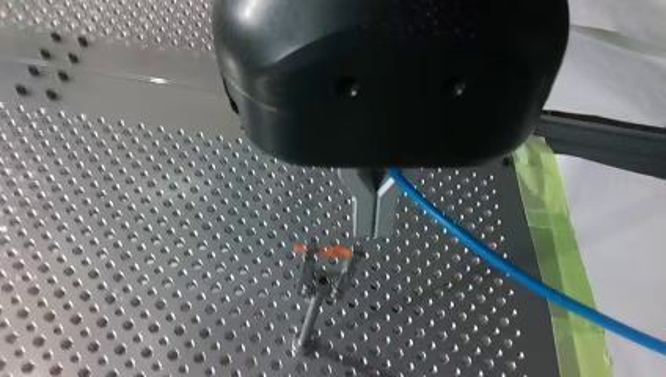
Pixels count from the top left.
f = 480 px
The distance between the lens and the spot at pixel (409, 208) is 492 millimetres.
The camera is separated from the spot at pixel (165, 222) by 442 millimetres.
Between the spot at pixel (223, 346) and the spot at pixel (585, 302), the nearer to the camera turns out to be the spot at pixel (223, 346).
